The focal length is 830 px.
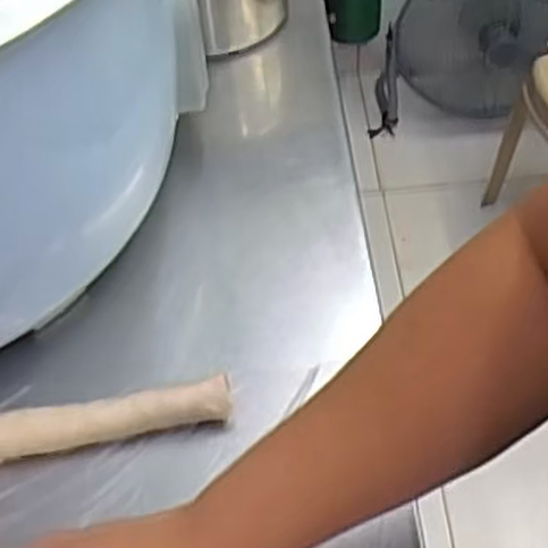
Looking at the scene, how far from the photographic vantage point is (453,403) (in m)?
0.37

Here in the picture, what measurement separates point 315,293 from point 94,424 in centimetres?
16.9

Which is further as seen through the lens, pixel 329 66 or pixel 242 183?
pixel 329 66

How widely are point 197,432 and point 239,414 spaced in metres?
0.03

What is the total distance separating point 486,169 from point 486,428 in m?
1.52

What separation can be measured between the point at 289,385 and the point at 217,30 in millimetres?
343

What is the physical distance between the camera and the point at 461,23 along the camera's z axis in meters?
1.67

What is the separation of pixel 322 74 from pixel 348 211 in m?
0.17

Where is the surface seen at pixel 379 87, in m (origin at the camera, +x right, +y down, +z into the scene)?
(0.255, -0.451, 1.970)

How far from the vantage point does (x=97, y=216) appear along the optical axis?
633 mm

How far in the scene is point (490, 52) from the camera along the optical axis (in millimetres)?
1590

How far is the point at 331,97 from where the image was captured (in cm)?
73.4

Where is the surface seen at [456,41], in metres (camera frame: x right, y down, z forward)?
(0.389, -0.495, 1.700)

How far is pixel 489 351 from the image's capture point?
366 millimetres

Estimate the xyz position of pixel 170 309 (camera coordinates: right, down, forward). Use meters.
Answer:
(-0.068, 0.021, 0.592)

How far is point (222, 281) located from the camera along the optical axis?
60.0 cm

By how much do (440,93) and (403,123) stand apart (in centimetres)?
12.9

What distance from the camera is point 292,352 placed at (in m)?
0.57

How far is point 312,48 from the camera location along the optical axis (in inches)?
30.04
